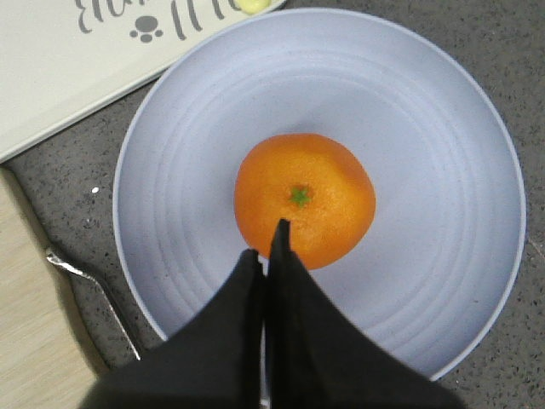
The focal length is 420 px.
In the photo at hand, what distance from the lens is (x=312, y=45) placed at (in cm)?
26.5

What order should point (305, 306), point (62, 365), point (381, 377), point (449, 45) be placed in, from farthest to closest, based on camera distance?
point (449, 45)
point (62, 365)
point (305, 306)
point (381, 377)

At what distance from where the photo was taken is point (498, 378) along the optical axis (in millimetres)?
246

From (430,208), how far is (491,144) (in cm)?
5.1

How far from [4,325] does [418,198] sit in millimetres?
250

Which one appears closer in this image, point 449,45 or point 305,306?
point 305,306

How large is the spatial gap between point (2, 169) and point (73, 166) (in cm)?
3.9

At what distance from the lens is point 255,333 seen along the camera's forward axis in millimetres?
90

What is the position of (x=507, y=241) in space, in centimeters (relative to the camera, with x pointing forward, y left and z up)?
(23.3, -12.9, -3.1)

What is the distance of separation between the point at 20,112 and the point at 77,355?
15.3 centimetres

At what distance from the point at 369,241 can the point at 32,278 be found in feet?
0.642

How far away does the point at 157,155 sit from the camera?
249 millimetres

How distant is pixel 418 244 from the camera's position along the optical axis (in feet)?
0.842

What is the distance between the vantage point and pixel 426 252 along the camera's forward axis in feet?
0.835

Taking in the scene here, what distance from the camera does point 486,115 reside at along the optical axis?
0.810 ft

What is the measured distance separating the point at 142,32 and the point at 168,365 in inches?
10.31

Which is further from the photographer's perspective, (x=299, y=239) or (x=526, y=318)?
(x=526, y=318)

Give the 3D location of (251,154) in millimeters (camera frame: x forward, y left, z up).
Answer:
(220, 11, 16)

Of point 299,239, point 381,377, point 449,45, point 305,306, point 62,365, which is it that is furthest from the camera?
point 449,45

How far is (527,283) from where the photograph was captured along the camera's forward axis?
25.6 centimetres

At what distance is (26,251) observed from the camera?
23.8cm

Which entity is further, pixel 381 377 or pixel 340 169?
pixel 340 169

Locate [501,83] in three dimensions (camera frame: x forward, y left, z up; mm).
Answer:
(279, -151, 68)
